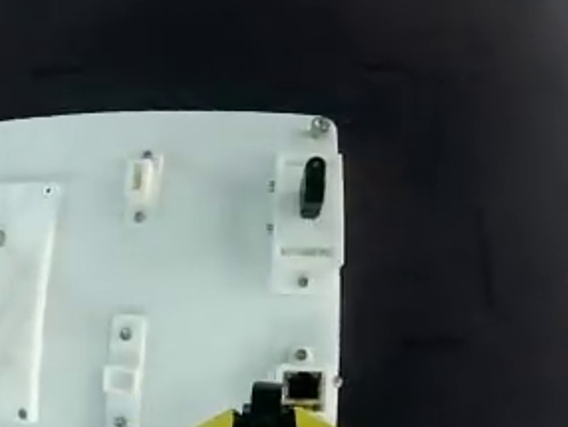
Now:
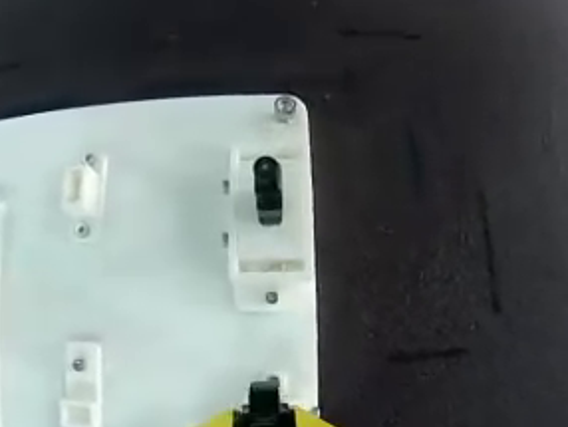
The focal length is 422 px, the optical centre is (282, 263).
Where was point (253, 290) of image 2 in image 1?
[288, 276]
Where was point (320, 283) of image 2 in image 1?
[343, 275]
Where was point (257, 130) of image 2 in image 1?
[295, 142]
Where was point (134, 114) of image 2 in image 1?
[187, 121]
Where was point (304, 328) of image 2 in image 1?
[330, 311]
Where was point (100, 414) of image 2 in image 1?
[141, 380]
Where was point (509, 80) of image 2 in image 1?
[508, 114]
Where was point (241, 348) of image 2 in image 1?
[274, 325]
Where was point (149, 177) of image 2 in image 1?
[201, 176]
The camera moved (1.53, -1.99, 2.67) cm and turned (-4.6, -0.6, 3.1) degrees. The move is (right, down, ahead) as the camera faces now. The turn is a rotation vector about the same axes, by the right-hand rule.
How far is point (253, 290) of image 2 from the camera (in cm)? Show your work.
In image 1: (288, 276)
Lens distortion: small
Without the rotation = (288, 276) rotated by (4.6, 0.6, -3.1) degrees = (292, 242)
Shift in y = 242 - 290 = -48 px
Pixels from centre = 242 - 263 = -21 px
Depth = (focal length × move down - pixels from centre × move ahead) / shift = (422 × (-1.99) - (-21) × 2.67) / (-48) = (-839.78 - (-56.07)) / (-48) = -783.71 / (-48) = 16.3 cm
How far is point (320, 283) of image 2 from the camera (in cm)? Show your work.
In image 1: (343, 275)
Lens distortion: small
Without the rotation = (343, 275) rotated by (4.6, 0.6, -3.1) degrees = (347, 238)
Shift in y = 238 - 283 = -45 px
Pixels from centre = 238 - 263 = -25 px
Depth = (focal length × move down - pixels from centre × move ahead) / shift = (422 × (-1.99) - (-25) × 2.67) / (-45) = (-839.78 - (-66.75)) / (-45) = -773.03 / (-45) = 17.2 cm
